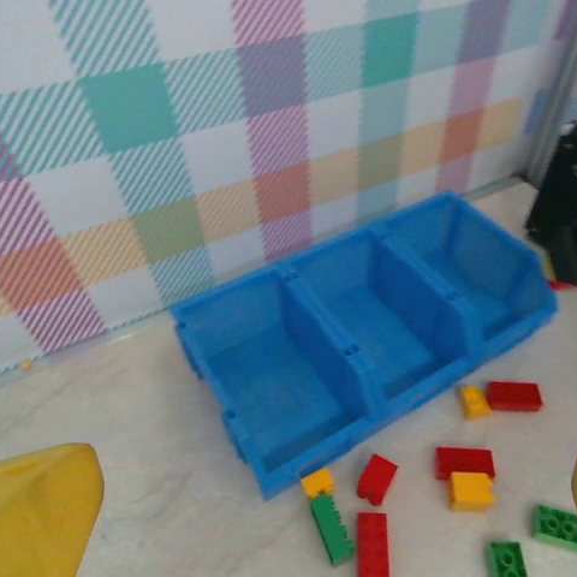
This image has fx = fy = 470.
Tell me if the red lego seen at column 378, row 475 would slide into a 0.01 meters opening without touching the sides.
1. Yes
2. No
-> 2
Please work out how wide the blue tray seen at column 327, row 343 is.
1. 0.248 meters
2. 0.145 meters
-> 1
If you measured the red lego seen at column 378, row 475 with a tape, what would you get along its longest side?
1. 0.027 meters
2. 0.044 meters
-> 2
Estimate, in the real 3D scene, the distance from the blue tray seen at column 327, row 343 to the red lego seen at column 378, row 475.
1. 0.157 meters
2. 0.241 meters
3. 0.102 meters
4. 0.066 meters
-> 1
